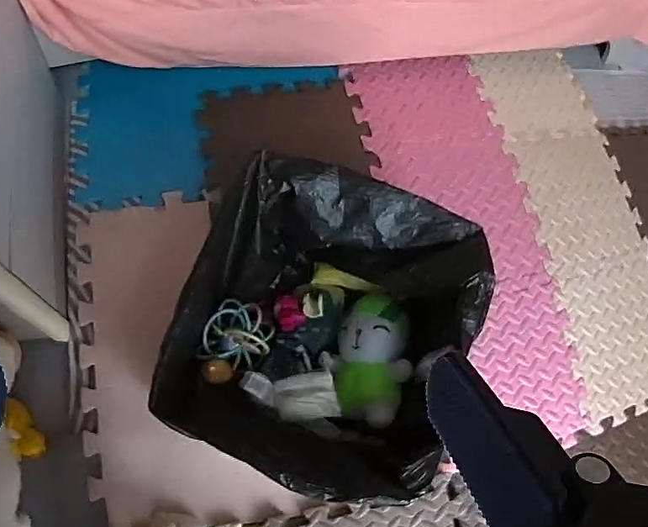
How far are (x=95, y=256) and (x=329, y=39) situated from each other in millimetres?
555

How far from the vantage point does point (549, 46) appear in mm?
1017

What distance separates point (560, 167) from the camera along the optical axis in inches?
38.86

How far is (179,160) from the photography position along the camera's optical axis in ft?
2.88

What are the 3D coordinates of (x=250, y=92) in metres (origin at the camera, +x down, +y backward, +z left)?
(-0.323, -0.941, 0.132)

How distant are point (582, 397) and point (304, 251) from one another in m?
0.57

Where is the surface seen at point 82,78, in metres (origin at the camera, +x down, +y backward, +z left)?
(-0.371, -0.909, 0.472)

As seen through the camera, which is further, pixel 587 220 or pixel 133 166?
pixel 587 220

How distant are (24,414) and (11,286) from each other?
263mm

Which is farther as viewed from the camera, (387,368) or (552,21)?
(552,21)

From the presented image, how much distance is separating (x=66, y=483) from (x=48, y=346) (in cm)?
22.2

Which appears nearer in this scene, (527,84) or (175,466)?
(175,466)

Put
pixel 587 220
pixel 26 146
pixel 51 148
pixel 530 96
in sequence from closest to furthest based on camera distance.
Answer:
pixel 26 146 → pixel 51 148 → pixel 587 220 → pixel 530 96

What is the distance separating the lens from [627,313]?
0.89 metres

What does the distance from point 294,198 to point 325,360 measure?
0.24 metres

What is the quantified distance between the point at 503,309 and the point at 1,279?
0.76m

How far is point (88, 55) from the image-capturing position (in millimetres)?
799

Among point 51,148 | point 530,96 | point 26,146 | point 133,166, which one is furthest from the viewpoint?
point 530,96

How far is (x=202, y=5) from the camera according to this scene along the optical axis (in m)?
0.73

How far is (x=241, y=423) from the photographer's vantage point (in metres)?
0.59

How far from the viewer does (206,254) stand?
23.45 inches

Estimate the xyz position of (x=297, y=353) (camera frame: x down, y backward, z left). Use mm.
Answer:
(128, -734, 36)

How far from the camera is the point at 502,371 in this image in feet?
2.68
